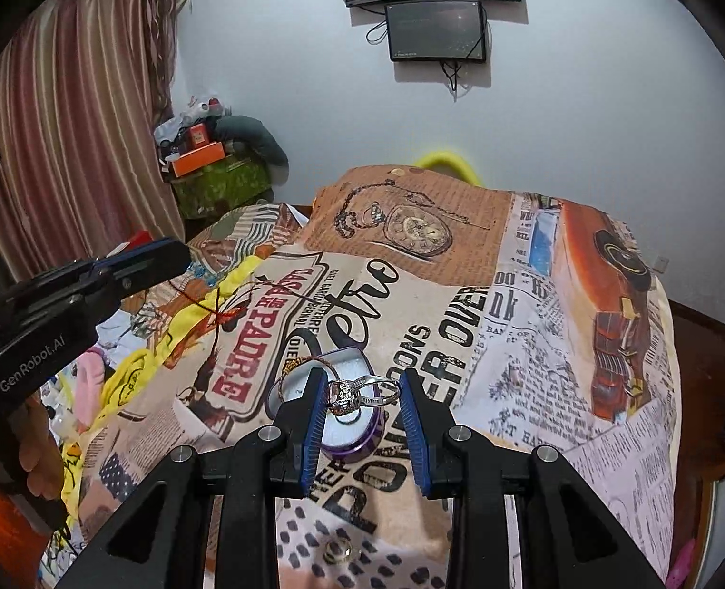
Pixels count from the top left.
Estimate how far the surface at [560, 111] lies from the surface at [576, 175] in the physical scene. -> 28.8 centimetres.
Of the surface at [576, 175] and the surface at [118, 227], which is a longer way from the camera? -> The surface at [118, 227].
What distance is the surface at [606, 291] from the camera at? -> 38.7 centimetres.
